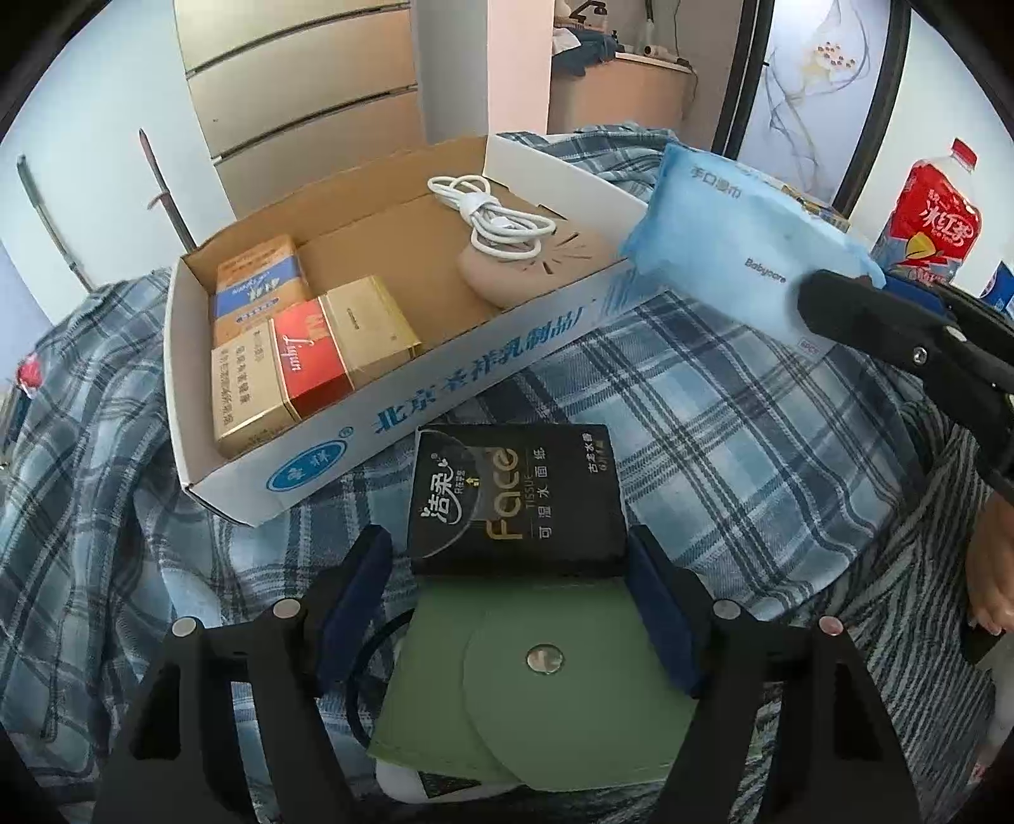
- Which side of centre would the plaid cloth at column 811, row 490 appear on in a copy of this photo wrongly mirrored left-to-right once, left or right?
- Left.
- With the camera turning rightward, would whatever is at the centre of the current view leave the shot earlier or later than the plaid cloth at column 811, row 490?
- Earlier.
